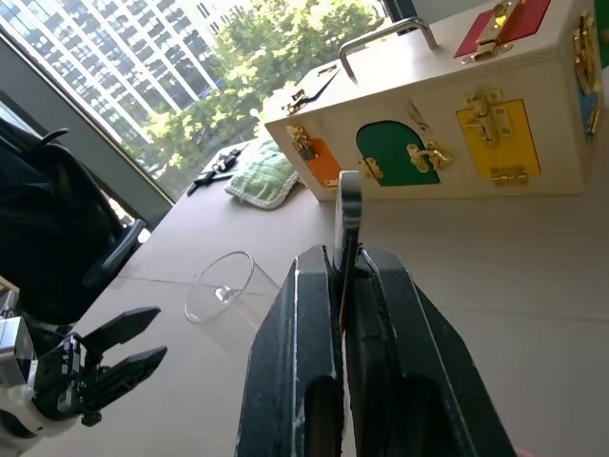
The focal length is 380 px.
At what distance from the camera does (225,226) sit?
62.9cm

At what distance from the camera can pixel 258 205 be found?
0.60 metres

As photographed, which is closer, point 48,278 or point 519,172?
point 519,172

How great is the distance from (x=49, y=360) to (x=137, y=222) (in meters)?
0.59

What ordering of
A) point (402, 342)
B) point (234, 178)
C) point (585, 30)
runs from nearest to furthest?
point (402, 342)
point (585, 30)
point (234, 178)

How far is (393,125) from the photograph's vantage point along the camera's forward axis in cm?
34.3

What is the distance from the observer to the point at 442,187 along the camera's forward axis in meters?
0.37

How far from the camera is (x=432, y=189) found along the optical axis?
385 millimetres

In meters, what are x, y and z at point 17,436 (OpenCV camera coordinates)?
(-0.217, 0.155, 0.289)

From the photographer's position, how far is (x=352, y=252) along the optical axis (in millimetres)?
71

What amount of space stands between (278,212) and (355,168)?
6.53 inches

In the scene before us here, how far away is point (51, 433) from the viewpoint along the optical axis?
30.0 centimetres

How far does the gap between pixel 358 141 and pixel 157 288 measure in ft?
1.46

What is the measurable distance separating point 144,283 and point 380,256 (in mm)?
716

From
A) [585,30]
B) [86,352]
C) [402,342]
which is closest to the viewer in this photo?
[402,342]

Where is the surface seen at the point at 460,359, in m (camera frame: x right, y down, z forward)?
(0.026, 0.020, 0.061)

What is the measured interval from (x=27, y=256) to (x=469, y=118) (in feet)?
2.99

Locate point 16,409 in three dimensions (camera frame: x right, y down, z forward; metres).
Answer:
(-0.211, 0.131, 0.280)

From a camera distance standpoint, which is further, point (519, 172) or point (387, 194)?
point (387, 194)

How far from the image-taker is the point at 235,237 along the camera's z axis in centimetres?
57.9

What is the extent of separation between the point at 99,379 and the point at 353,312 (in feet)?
1.02

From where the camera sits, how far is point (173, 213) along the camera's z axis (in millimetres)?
841

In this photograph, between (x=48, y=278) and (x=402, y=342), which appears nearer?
(x=402, y=342)
